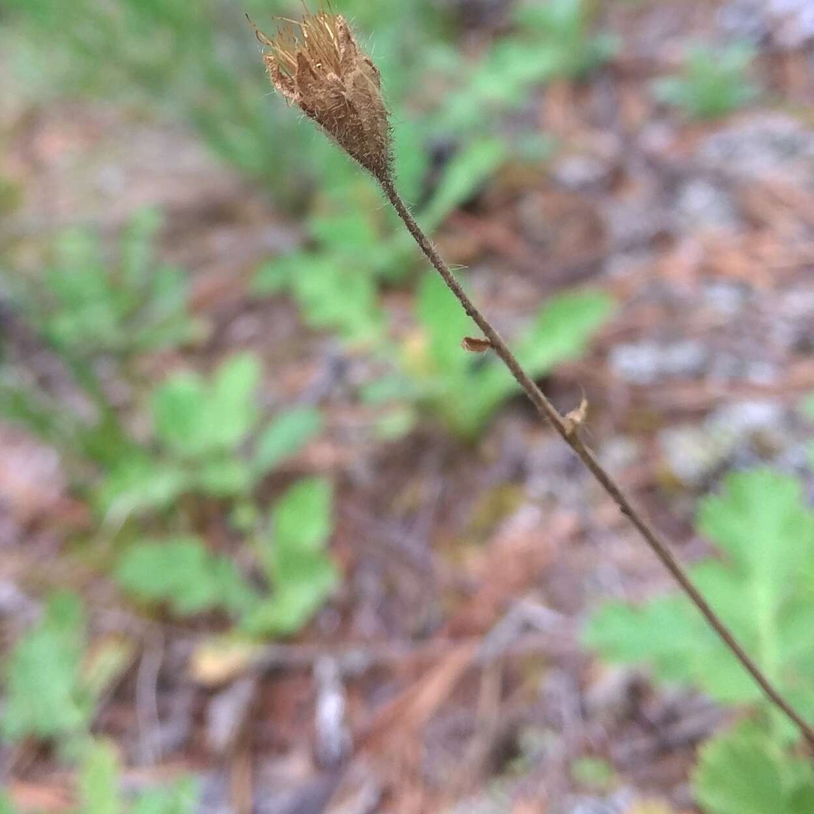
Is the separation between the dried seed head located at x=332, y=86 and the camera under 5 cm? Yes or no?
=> No
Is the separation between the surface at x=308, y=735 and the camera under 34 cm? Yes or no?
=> Yes
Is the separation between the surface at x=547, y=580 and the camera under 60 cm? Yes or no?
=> Yes
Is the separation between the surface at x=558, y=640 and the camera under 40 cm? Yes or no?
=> Yes
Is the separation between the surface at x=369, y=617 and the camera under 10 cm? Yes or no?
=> No
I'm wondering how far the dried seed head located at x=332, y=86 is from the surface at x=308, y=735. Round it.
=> Approx. 6 in
